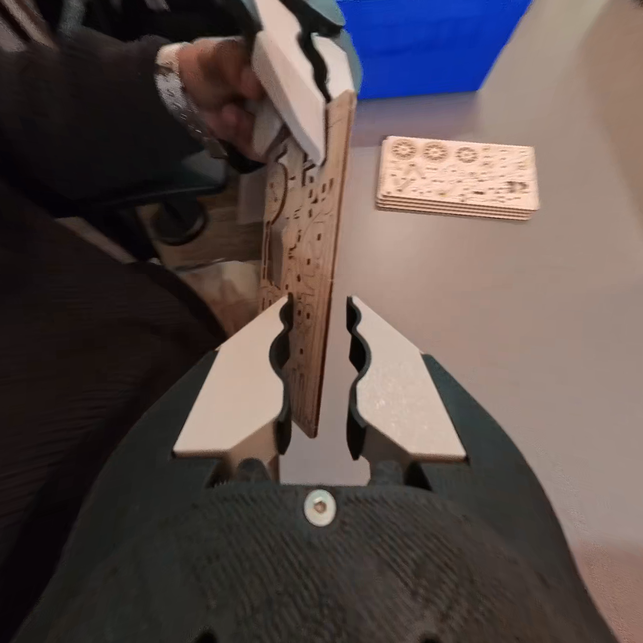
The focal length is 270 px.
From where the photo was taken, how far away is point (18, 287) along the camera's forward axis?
0.19 m

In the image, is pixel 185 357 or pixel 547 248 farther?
pixel 547 248

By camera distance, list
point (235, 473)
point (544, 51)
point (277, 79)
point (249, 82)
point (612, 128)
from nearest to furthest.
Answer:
point (235, 473), point (277, 79), point (249, 82), point (612, 128), point (544, 51)

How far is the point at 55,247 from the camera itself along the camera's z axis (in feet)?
0.75

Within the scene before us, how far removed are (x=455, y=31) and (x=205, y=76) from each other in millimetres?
290

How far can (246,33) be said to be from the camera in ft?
0.43

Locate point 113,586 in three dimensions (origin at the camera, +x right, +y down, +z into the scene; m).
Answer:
(-0.032, 0.040, 0.041)

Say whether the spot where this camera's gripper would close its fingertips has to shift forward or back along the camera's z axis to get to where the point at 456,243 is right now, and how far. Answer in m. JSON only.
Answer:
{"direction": "forward", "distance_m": 0.141}

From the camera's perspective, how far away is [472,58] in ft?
1.06

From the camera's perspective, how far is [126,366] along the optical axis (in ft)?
0.73

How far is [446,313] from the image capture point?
0.886ft

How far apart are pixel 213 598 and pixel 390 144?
1.295 ft

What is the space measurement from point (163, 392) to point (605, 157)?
55.0cm

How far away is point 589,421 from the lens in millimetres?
233

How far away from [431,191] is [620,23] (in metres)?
0.44

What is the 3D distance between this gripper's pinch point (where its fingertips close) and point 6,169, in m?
0.34

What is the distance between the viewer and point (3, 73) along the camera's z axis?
0.22m

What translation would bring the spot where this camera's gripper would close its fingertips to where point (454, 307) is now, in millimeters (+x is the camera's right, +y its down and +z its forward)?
(134, 1, 119)

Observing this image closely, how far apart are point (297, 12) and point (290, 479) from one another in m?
0.32

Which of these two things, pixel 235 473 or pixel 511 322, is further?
pixel 511 322

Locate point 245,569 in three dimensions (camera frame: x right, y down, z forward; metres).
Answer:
(-0.012, 0.039, 0.043)

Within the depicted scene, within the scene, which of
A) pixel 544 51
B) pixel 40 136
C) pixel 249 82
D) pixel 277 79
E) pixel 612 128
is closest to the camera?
pixel 277 79

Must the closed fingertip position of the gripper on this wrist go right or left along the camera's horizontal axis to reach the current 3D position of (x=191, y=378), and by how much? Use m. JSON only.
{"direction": "left", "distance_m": 0.040}

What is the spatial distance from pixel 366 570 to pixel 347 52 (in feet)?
0.82

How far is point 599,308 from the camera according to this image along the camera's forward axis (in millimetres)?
264

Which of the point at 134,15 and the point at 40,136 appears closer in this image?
the point at 40,136

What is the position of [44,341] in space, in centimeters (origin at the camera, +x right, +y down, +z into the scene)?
(-19.7, 1.4, 19.1)
